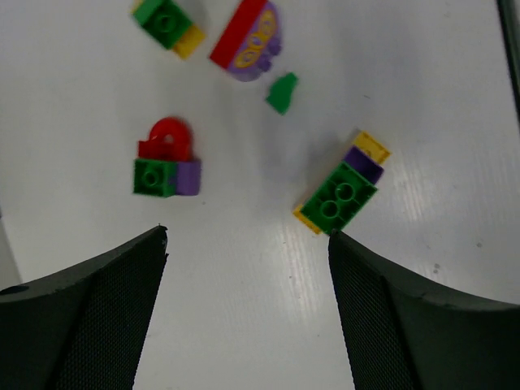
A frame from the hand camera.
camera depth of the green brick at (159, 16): 24.1 cm.
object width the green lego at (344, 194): 3.1 cm.
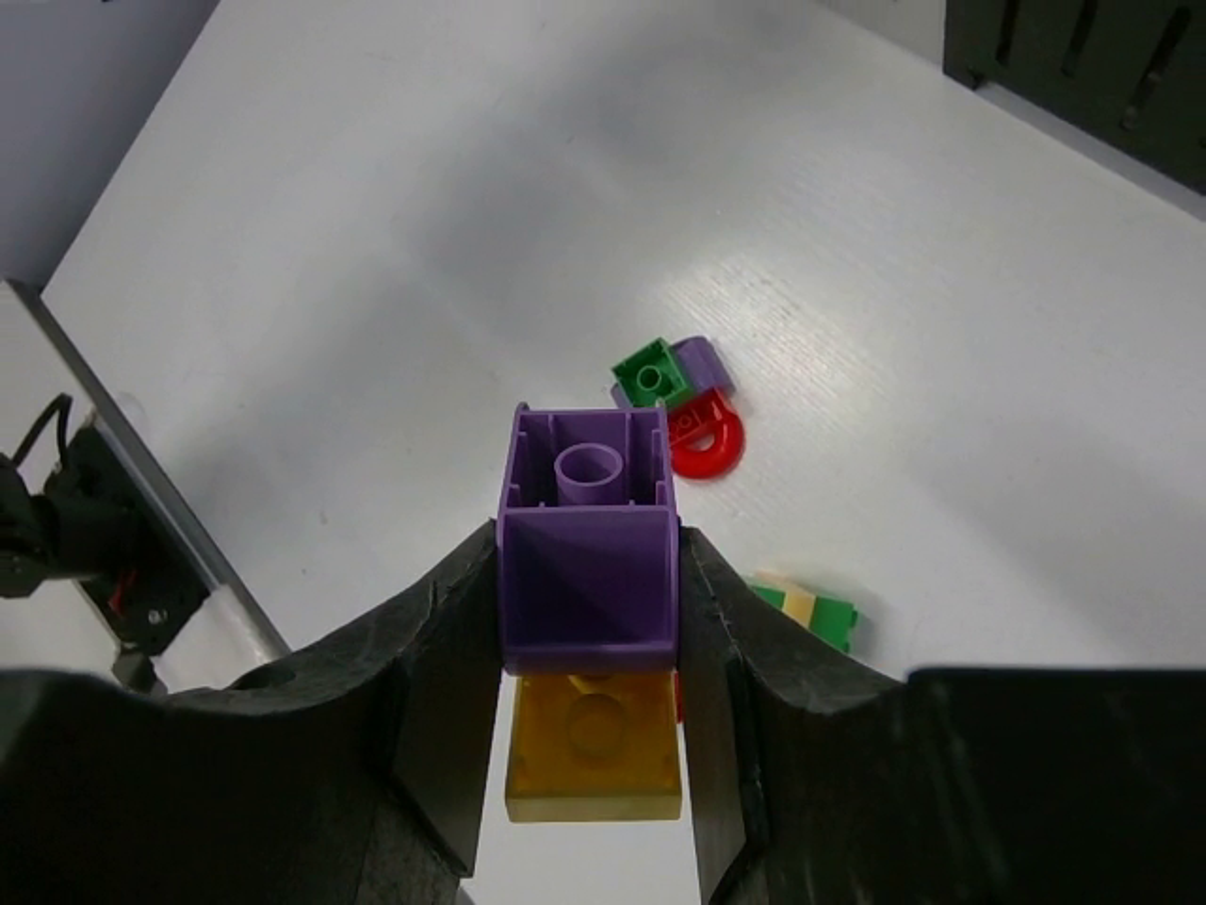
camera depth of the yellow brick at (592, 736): 13.8 cm.
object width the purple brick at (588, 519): 3.1 cm.
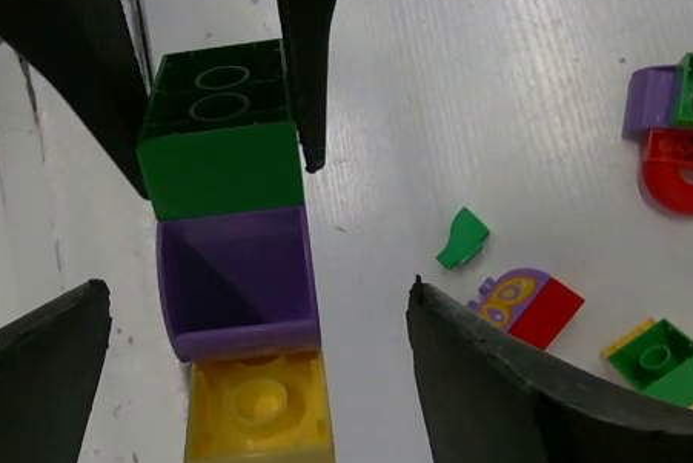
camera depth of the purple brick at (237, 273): 12.9 cm.
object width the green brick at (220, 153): 3.0 cm.
